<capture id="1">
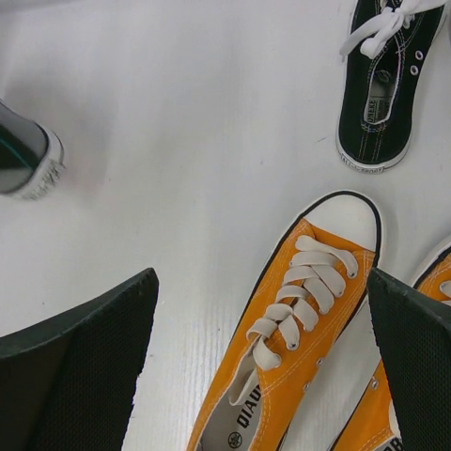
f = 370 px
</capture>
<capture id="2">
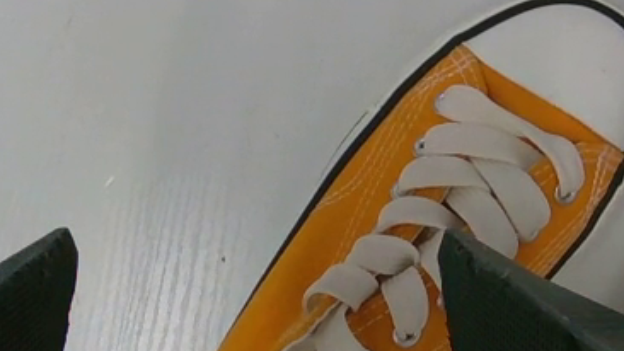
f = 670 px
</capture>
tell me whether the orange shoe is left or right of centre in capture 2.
right
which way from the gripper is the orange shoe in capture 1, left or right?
right
